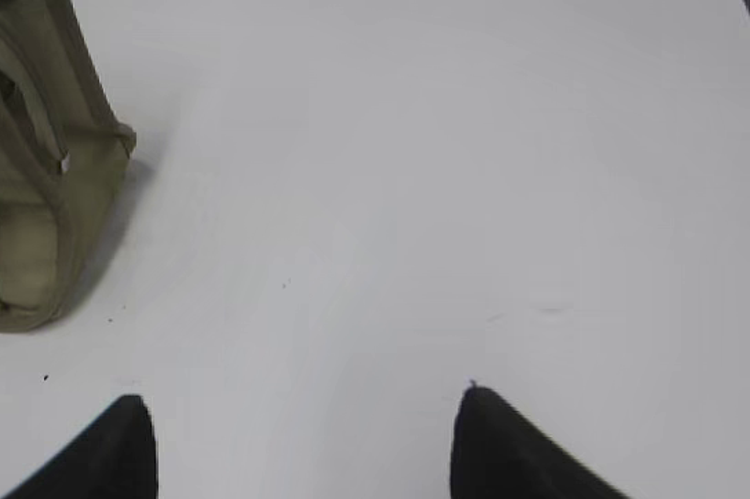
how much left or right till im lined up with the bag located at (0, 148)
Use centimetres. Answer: Left 13.6 centimetres.
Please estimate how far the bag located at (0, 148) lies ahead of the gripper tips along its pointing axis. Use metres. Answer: 0.219 metres.
